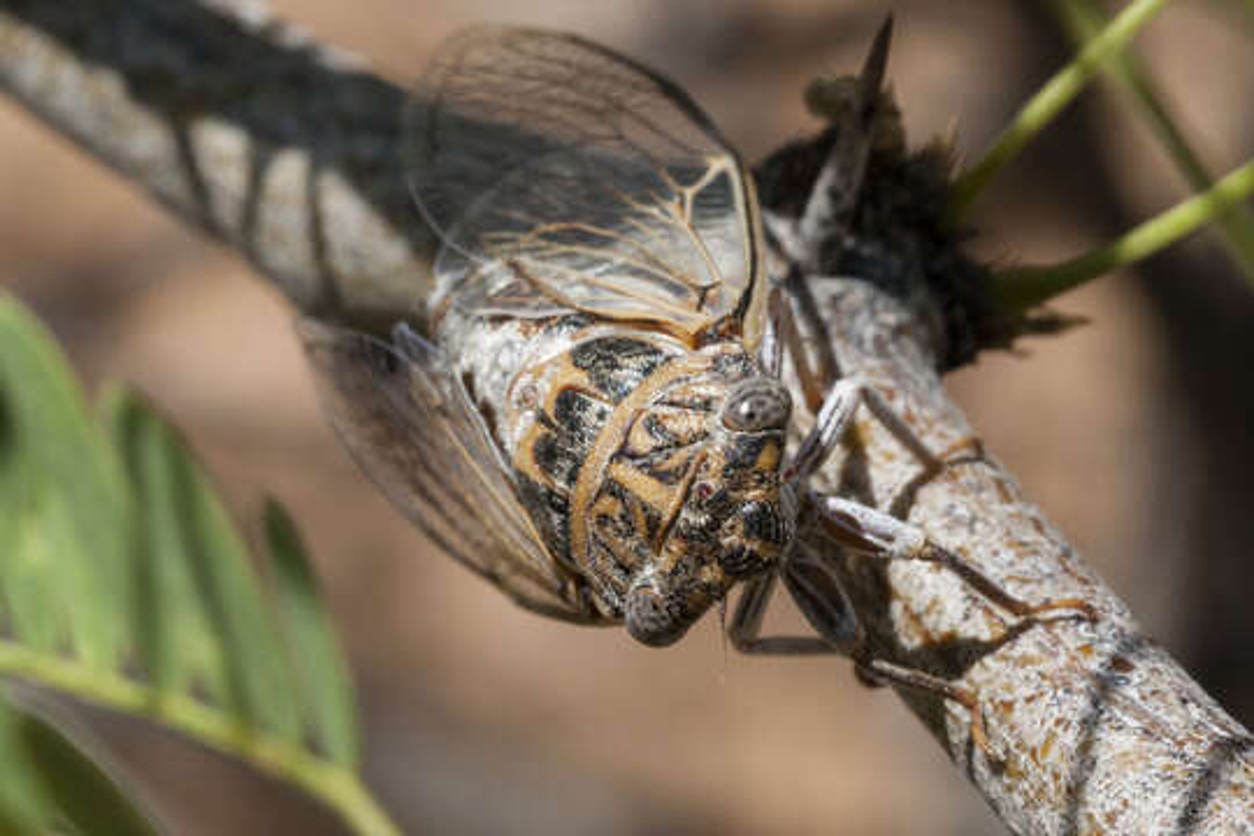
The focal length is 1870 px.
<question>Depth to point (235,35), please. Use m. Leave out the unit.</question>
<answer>0.061</answer>
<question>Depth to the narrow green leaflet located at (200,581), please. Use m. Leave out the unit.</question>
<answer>0.058</answer>
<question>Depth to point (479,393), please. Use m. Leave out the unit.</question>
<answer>0.060</answer>
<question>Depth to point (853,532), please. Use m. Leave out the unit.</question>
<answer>0.049</answer>
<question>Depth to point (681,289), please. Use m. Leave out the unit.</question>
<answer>0.058</answer>
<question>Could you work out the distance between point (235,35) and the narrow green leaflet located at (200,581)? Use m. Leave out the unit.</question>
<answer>0.018</answer>
